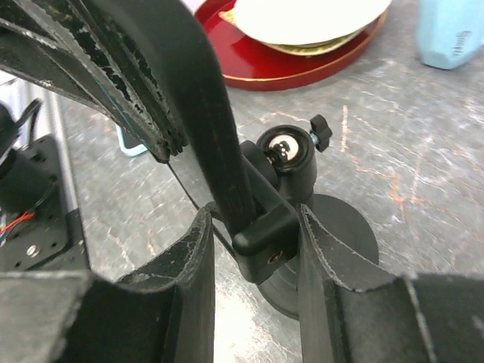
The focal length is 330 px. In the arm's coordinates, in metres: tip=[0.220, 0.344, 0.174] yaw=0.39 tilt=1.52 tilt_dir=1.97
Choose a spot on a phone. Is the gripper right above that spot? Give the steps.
Phone: pixel (131, 147)
Where the gripper would land: (259, 213)
Offset right in the picture ≈ -0.193 m
Offset up in the picture ≈ 0.197 m
Picture right, in the arm's axes = (cos(yaw), sin(yaw)) = (cos(0.39), sin(0.39)) = (0.925, 0.380)
Picture up, in the arm's axes = (-sin(yaw), cos(yaw)) = (-0.380, 0.925)
Move = offset right · picture right + offset up · picture up = -0.193 · (0.925, 0.380) + 0.197 · (-0.380, 0.925) = (-0.253, 0.109) m
New position = tip + move = (0.220, 0.344) + (-0.253, 0.109) = (-0.033, 0.453) m
Length of the move = √((-0.253)² + 0.109²) = 0.275 m
Lined up (within 0.02 m)? 0.275 ≥ 0.02, so no
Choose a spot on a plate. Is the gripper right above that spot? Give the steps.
Plate: pixel (292, 6)
Where the gripper would land: (259, 213)
Offset right in the picture ≈ 0.028 m
Offset up in the picture ≈ 0.399 m
Picture right, in the arm's axes = (cos(yaw), sin(yaw)) = (cos(0.39), sin(0.39)) = (0.925, 0.380)
Picture up, in the arm's axes = (-sin(yaw), cos(yaw)) = (-0.380, 0.925)
Move = offset right · picture right + offset up · picture up = 0.028 · (0.925, 0.380) + 0.399 · (-0.380, 0.925) = (-0.126, 0.380) m
New position = tip + move = (0.220, 0.344) + (-0.126, 0.380) = (0.094, 0.724) m
Length of the move = √((-0.126)² + 0.380²) = 0.400 m
Lined up (within 0.02 m)? 0.400 ≥ 0.02, so no
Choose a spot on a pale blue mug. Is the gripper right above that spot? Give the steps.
Pale blue mug: pixel (459, 13)
Where the gripper would land: (259, 213)
Offset right in the picture ≈ 0.191 m
Offset up in the picture ≈ 0.243 m
Picture right, in the arm's axes = (cos(yaw), sin(yaw)) = (cos(0.39), sin(0.39)) = (0.925, 0.380)
Picture up, in the arm's axes = (-sin(yaw), cos(yaw)) = (-0.380, 0.925)
Move = offset right · picture right + offset up · picture up = 0.191 · (0.925, 0.380) + 0.243 · (-0.380, 0.925) = (0.084, 0.297) m
New position = tip + move = (0.220, 0.344) + (0.084, 0.297) = (0.304, 0.641) m
Length of the move = √(0.084² + 0.297²) = 0.309 m
Lined up (within 0.02 m)? 0.309 ≥ 0.02, so no
